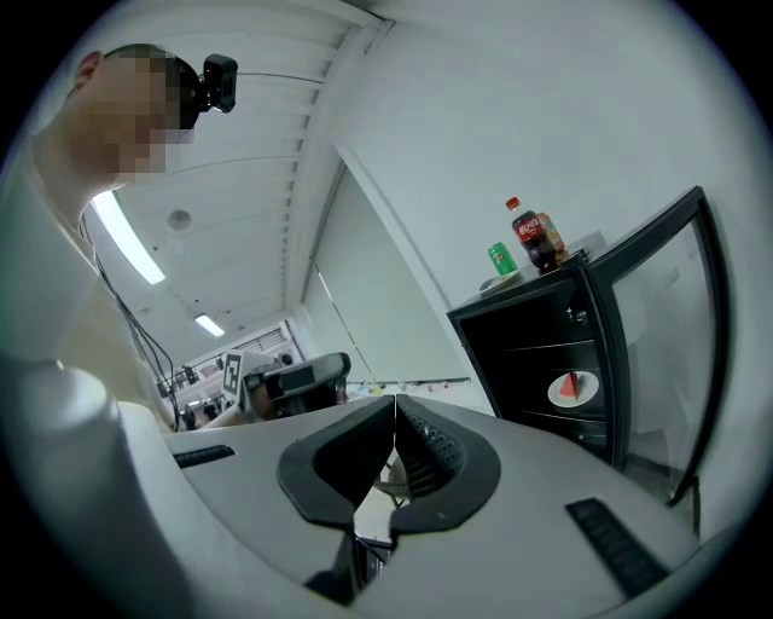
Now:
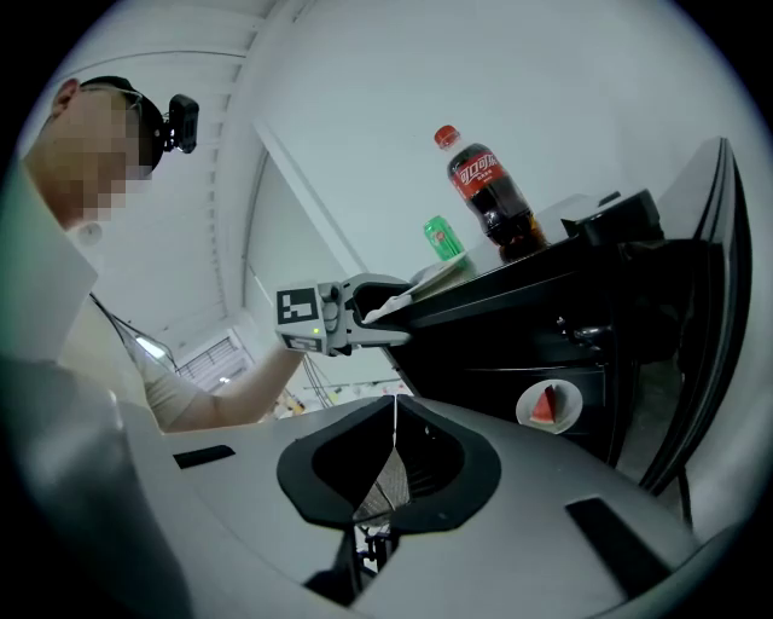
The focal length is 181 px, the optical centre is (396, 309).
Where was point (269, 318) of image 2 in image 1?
[326, 314]
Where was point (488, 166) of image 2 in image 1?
[534, 225]
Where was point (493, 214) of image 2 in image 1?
[535, 251]
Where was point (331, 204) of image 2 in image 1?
[409, 223]
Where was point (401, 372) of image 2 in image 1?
[468, 349]
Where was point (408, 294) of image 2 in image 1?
[480, 294]
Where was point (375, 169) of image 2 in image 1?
[448, 199]
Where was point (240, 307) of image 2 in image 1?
[299, 302]
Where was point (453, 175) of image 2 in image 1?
[515, 228]
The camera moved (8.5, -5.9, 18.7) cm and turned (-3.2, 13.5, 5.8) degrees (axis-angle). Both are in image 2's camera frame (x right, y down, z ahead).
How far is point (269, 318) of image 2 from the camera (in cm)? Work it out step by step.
Same point in image 1: (326, 314)
Lens distortion: too large to triangulate
Estimated depth ≈ 220.6 cm
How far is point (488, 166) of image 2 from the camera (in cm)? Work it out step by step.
Same point in image 1: (534, 225)
Lens distortion: too large to triangulate
Estimated depth ≈ 14.7 cm
